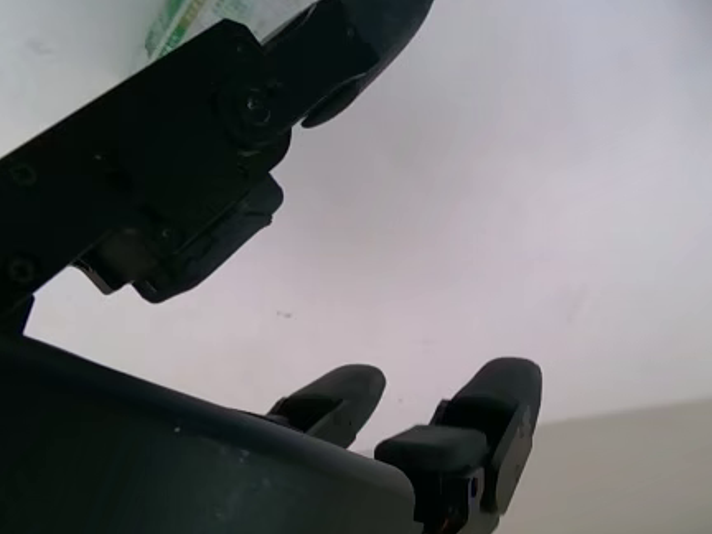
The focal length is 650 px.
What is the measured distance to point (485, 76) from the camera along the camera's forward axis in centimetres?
32.8

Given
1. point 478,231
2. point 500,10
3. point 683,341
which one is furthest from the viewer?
point 683,341

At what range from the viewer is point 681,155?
1.281ft

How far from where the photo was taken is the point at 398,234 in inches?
16.05

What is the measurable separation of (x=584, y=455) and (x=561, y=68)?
49.6 centimetres

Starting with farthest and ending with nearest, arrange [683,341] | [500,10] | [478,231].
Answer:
1. [683,341]
2. [478,231]
3. [500,10]

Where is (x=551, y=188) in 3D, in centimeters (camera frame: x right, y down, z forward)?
(11.9, -4.7, 39.6)

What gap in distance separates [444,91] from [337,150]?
64 mm

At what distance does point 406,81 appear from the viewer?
323 mm

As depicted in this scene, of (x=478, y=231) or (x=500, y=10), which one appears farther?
(x=478, y=231)

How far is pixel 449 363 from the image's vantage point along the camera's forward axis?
0.559 metres

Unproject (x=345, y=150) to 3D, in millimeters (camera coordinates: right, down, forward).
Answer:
(-6, -61, 351)

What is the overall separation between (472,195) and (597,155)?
76mm

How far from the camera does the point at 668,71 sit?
0.341m

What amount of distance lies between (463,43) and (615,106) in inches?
3.96

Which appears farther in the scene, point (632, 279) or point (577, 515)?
point (577, 515)

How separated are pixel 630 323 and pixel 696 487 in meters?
0.281

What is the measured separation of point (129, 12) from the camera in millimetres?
282

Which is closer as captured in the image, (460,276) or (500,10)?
(500,10)

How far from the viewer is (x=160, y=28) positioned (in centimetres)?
28.4

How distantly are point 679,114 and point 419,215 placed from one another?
157 mm

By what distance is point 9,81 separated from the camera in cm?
29.7

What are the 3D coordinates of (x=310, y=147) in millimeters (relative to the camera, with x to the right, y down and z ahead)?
(-24, -62, 346)
